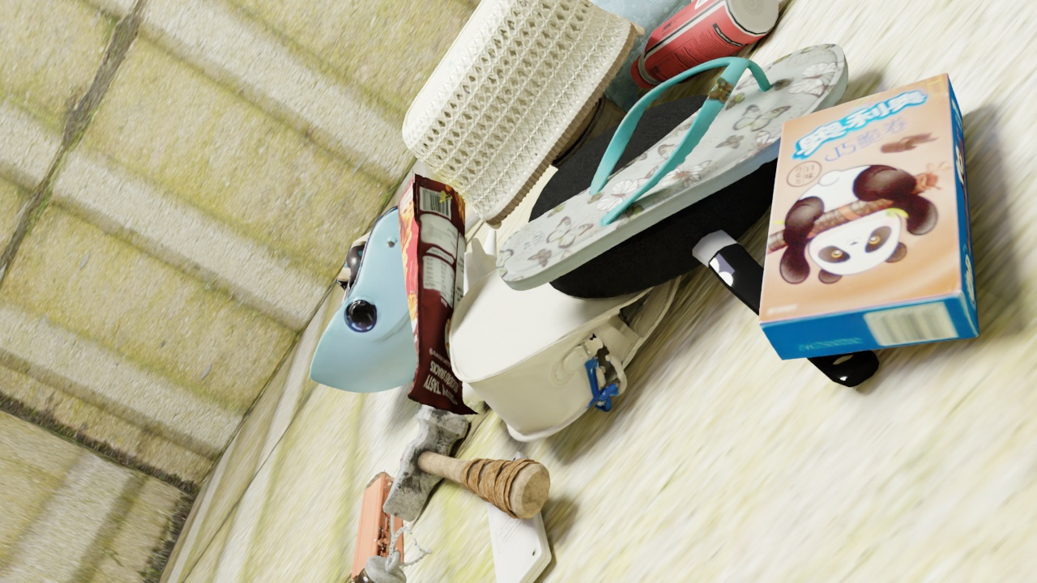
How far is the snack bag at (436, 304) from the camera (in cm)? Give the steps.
Edge pixels: (429, 178), (442, 410)
Actual size parallel to the image plane ≈ 21.0 cm
Apparent size = √((442 − 429)² + (410 − 178)²) = 232 px
Focal length ≈ 740 px
Distance = focal length × actual size ÷ apparent size = 740 × 21.0 ÷ 232 = 67.0 cm
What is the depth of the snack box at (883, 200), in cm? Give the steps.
Edge pixels: (870, 95), (868, 350)
Actual size parallel to the image plane ≈ 12.9 cm
Apparent size = √((870 − 868)² + (350 − 95)²) = 255 px
Distance = focal length × actual size ÷ apparent size = 740 × 12.9 ÷ 255 = 37.4 cm
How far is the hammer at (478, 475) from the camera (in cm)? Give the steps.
Edge pixels: (392, 482), (549, 482)
Actual size parallel to the image plane ≈ 13.7 cm
Apparent size = 549 − 392 = 157 px
Distance = focal length × actual size ÷ apparent size = 740 × 13.7 ÷ 157 = 64.6 cm
